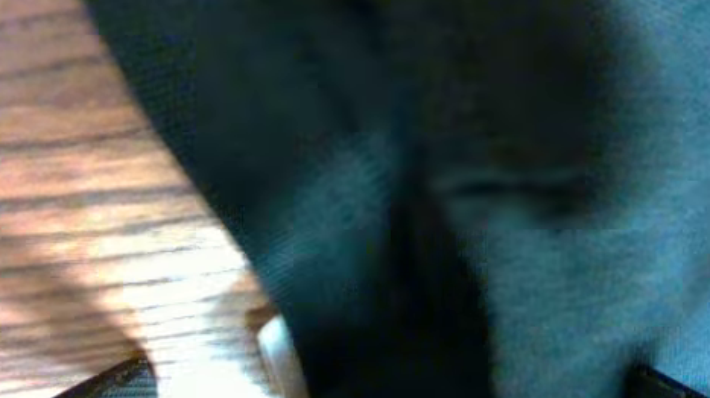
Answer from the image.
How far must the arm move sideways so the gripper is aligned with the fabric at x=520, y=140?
Right by 0.021m.
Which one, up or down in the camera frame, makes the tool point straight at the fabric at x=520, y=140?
Up.
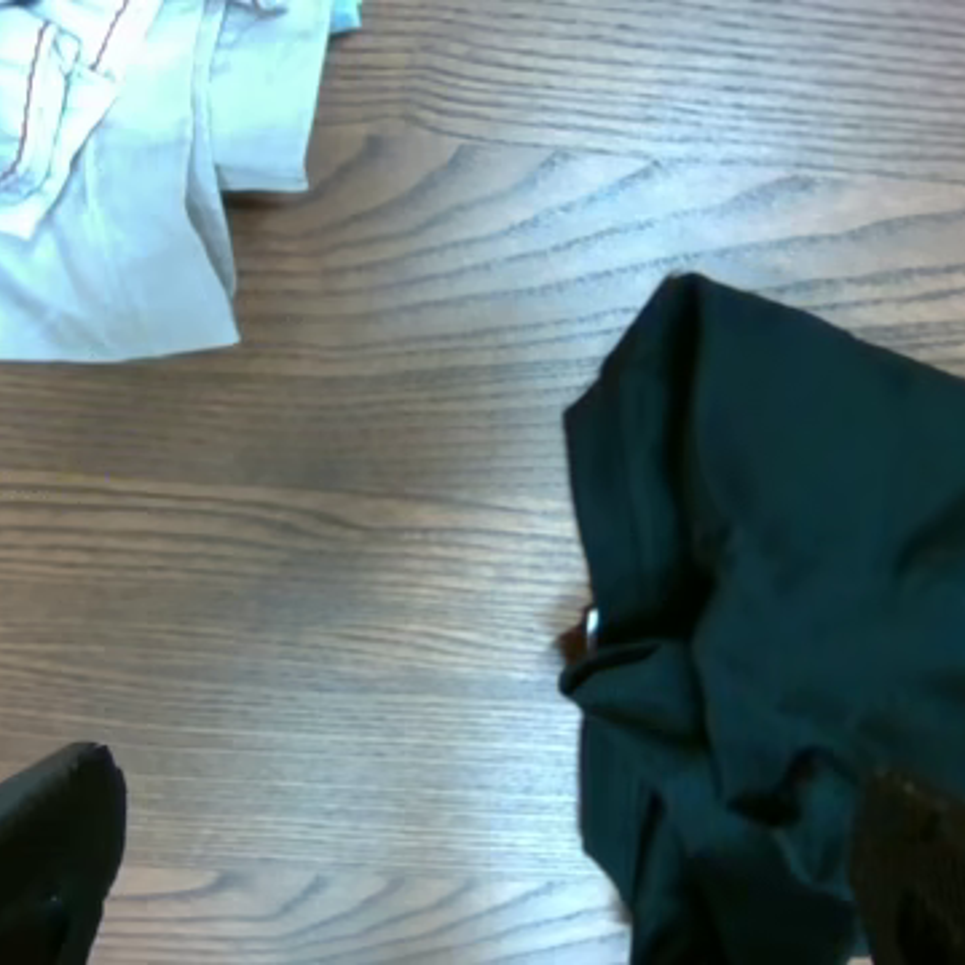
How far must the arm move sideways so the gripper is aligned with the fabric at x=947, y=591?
Right by 0.170m.
